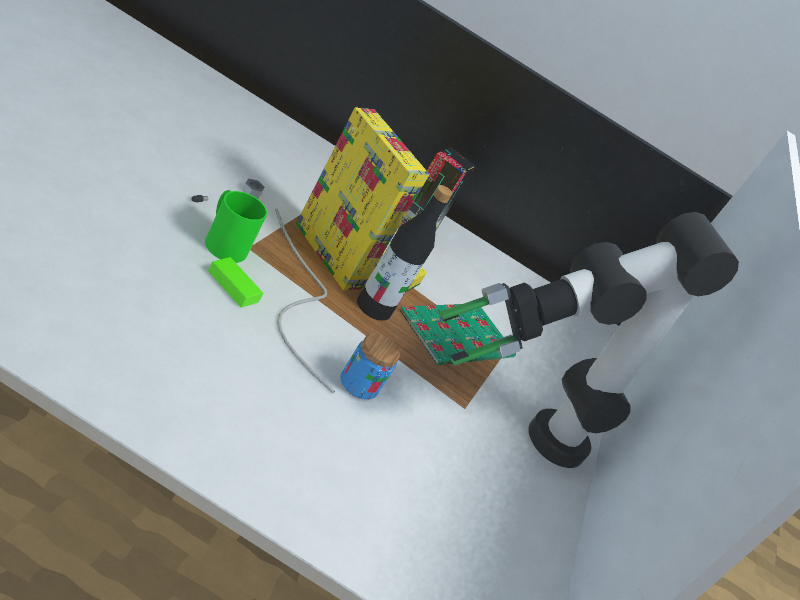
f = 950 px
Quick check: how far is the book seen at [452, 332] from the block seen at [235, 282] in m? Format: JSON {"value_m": 0.48}
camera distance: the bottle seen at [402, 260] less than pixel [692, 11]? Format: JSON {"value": true}
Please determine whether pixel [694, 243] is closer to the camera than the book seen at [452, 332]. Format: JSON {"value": true}
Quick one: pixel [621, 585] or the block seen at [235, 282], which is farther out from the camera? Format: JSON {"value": "block seen at [235, 282]"}
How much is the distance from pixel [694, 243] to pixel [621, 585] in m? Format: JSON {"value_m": 0.54}
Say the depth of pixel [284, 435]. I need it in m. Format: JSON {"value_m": 1.53}
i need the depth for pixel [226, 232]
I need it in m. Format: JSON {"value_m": 1.75}
